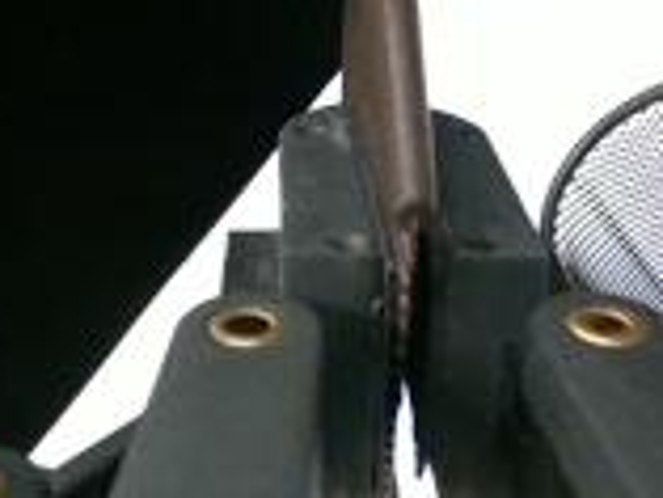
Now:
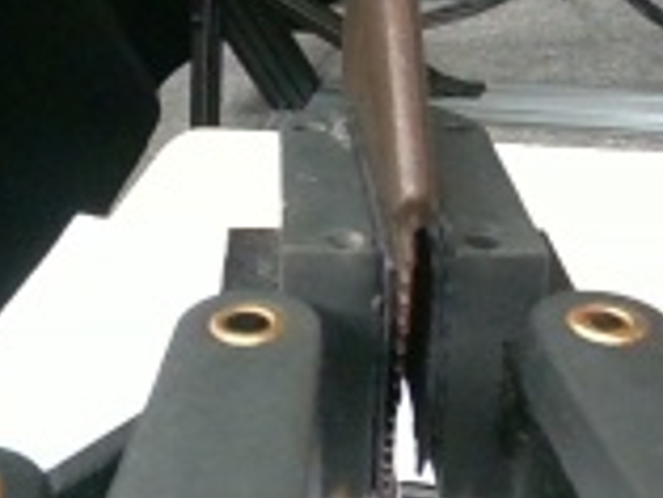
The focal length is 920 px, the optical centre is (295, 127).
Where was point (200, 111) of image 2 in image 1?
out of view
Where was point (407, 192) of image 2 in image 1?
on the gripper
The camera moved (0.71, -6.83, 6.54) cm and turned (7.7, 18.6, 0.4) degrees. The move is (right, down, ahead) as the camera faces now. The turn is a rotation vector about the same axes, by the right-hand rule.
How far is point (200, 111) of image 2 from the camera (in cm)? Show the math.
Match in image 1: out of view, so can't triangulate
Depth by eye ≈ 151.2 cm
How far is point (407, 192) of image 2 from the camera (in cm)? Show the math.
Match in image 1: it moves with the camera, so can't triangulate
Depth by eye ≈ 8.6 cm
